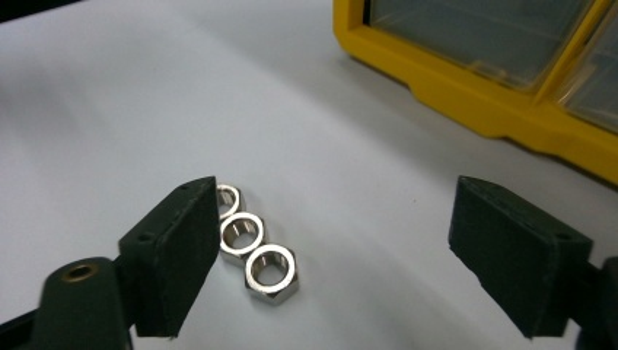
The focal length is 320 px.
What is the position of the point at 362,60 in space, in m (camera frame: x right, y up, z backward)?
(0.040, 0.085, -0.237)

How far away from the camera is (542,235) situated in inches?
2.51

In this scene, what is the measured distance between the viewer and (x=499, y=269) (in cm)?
7.6

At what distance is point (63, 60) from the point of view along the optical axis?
0.26 meters

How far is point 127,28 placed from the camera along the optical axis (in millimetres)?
291

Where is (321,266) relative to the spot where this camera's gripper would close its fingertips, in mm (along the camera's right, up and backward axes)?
(-3, -32, -22)

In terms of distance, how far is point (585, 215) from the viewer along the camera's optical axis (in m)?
0.14

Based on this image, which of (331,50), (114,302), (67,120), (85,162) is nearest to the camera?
(114,302)

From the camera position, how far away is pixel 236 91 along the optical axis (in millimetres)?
220

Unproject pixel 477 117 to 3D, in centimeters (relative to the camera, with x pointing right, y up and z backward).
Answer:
(9.3, 3.2, -17.4)

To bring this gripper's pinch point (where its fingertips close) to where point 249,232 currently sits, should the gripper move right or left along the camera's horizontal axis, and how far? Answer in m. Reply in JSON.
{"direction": "left", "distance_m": 0.036}

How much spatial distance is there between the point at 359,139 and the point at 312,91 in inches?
2.19

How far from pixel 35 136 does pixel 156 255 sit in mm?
203

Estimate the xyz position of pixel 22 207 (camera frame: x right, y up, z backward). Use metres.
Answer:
(-0.149, -0.017, -0.163)

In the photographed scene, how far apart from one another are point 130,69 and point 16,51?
0.389ft

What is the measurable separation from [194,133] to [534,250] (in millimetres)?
179

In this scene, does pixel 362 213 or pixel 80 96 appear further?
pixel 80 96

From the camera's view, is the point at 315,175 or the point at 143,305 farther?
the point at 315,175

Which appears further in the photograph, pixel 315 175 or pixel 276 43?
pixel 276 43

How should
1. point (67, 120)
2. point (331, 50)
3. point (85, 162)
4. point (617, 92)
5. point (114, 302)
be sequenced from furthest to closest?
1. point (331, 50)
2. point (67, 120)
3. point (85, 162)
4. point (617, 92)
5. point (114, 302)

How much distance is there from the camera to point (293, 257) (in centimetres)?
12.8

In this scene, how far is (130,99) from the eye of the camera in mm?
220

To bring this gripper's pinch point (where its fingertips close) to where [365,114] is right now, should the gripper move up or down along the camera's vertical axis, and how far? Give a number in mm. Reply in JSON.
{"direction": "up", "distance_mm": 44}

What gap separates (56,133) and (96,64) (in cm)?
8.1

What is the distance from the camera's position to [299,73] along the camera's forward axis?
23.0 centimetres

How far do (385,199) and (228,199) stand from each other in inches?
3.02

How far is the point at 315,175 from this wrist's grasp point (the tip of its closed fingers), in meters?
0.06
